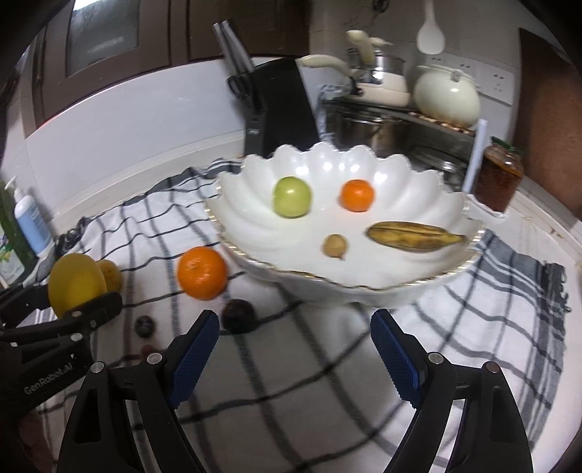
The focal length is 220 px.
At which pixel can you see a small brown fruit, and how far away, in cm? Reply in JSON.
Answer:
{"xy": [335, 246], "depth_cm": 20.7}

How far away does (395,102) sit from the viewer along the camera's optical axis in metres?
0.39

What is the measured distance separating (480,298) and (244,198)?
29.5 centimetres

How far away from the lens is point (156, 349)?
0.15 metres

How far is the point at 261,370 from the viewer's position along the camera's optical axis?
0.14 meters

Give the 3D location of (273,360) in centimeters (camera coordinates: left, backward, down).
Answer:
(1.5, -15.0, 8.1)

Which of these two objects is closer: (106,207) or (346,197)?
(346,197)

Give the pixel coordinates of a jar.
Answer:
[500,178]

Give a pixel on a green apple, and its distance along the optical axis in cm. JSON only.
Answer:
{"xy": [291, 196], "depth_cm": 24.8}

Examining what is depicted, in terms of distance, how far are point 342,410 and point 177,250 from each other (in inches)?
9.31

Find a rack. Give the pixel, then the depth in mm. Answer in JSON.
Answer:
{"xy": [397, 111], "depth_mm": 377}

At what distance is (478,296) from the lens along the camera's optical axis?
0.18 metres

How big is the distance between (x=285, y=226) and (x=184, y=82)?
0.39 meters

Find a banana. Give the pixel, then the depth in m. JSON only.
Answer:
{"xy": [415, 237], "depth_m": 0.201}

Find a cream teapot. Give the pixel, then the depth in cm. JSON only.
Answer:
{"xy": [447, 96], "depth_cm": 28.6}

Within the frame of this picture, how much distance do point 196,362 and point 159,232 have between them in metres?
0.25

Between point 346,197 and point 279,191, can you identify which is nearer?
point 279,191

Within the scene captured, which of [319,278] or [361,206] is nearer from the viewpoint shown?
[319,278]

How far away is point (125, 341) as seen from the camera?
0.15 meters

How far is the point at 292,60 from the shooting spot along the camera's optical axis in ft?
1.06

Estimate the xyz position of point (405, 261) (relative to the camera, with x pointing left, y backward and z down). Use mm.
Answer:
(-113, -210, 12)

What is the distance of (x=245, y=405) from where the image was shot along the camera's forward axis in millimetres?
123

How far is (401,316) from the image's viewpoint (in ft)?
0.57
